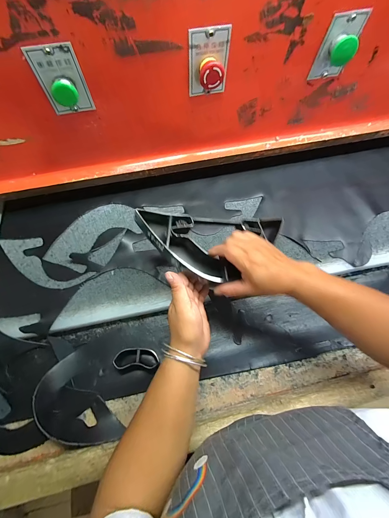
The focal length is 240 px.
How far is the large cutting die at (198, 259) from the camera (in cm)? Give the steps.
Opposite edges: (134, 217), (279, 229)
Actual size: about 24.9 cm
Size in the image = sqrt((279 - 134)^2 + (229 - 217)^2) = 145 px
Distance from the camera = focal length * actual size / size in the image = 240 * 24.9 / 145 = 41.2 cm
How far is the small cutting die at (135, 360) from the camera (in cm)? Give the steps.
Opposite edges: (112, 360), (159, 359)
Actual size: about 8.7 cm
Size in the image = sqrt((159 - 112)^2 + (360 - 359)^2) = 47 px
Distance from the camera = focal length * actual size / size in the image = 240 * 8.7 / 47 = 44.4 cm
